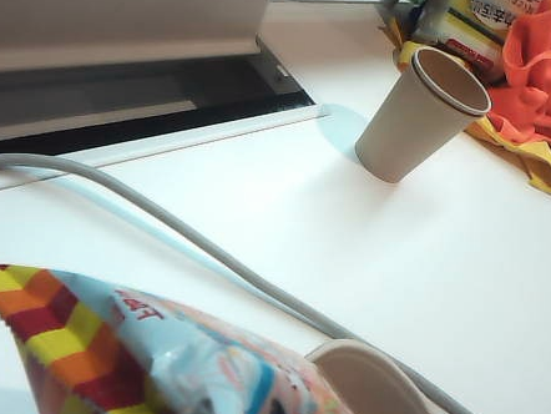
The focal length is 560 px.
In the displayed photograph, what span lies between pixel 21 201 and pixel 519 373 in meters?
0.36

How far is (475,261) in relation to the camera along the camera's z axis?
1.581ft

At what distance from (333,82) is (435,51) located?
4.79 inches

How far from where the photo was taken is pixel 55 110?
0.35 meters

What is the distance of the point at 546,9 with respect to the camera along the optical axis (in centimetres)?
65.1

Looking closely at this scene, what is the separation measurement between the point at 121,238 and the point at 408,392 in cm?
17.3

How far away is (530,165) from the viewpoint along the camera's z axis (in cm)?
65.7

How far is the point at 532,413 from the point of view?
1.304 ft

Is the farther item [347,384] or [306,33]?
[306,33]

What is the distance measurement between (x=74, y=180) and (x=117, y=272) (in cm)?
6.3

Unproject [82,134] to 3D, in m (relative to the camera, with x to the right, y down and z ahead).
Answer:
(-0.117, -0.045, 0.349)

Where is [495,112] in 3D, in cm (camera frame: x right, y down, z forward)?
(26.2, -11.2, 66.5)

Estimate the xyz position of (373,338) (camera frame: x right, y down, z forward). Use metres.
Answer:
(0.063, 0.085, 0.364)

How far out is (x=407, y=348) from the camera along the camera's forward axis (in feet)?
1.23

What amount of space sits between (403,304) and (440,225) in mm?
119

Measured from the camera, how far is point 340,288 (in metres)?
0.38

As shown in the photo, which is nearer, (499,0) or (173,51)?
(173,51)

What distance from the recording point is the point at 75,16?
378 mm

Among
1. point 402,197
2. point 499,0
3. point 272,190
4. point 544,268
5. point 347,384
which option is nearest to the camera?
point 347,384

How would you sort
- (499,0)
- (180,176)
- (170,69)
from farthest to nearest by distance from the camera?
1. (499,0)
2. (170,69)
3. (180,176)

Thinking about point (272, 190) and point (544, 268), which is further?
point (544, 268)

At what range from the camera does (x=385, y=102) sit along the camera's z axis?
466 mm

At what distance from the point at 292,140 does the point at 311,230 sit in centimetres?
9.2
